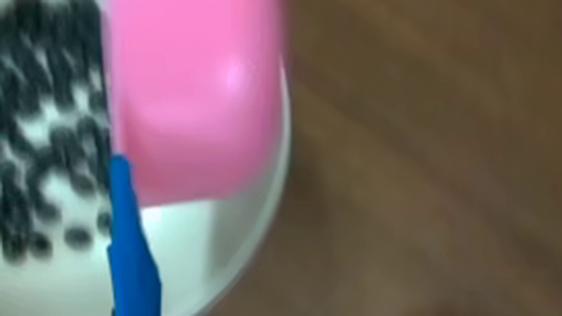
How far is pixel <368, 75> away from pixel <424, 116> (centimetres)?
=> Around 3.8 cm.
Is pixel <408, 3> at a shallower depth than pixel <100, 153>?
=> no
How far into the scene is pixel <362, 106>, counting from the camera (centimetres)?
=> Around 36.7 cm.
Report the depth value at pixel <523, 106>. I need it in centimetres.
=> The camera is 39.7 cm from pixel <523, 106>.
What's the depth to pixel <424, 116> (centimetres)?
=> Somewhere near 37.8 cm.
